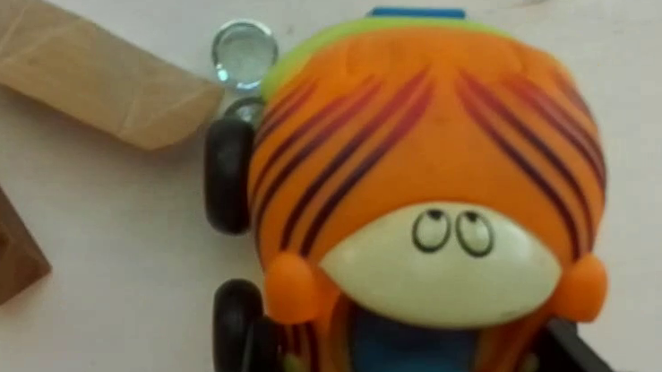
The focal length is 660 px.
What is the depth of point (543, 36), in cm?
20.8
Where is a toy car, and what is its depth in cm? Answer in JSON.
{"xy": [411, 182], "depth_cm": 12.2}
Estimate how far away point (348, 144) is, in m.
0.12
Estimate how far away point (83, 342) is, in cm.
20.2
